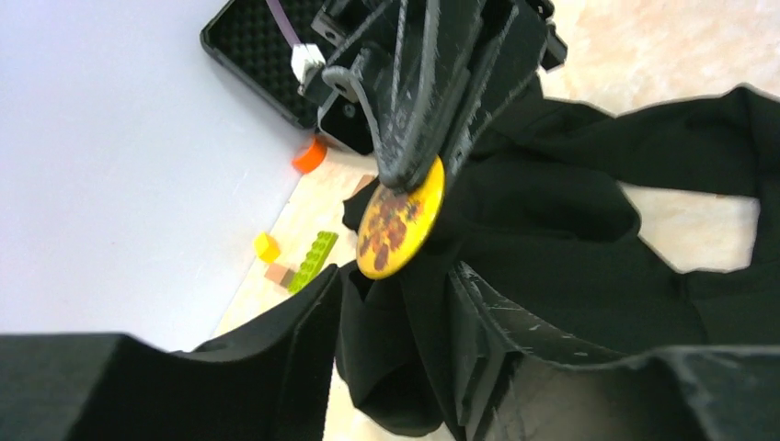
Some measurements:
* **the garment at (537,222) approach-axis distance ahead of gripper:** 5 in
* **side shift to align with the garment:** right 4 in
